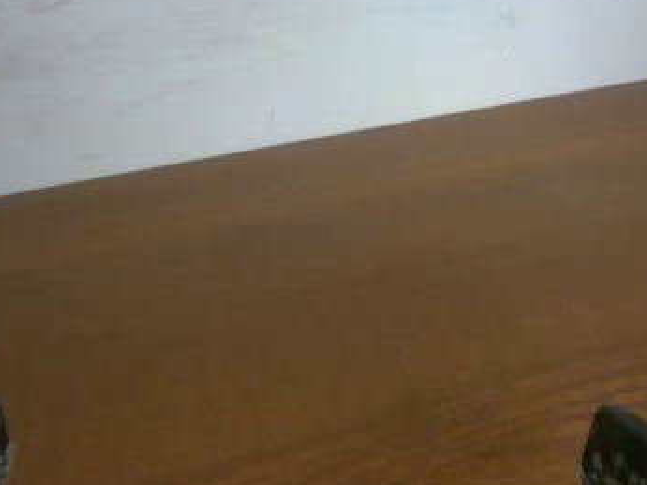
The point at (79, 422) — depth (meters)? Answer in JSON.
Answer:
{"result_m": 0.331}
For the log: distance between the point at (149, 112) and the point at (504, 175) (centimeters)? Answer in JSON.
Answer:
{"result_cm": 34.1}
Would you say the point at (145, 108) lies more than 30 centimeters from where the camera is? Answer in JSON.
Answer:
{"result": true}
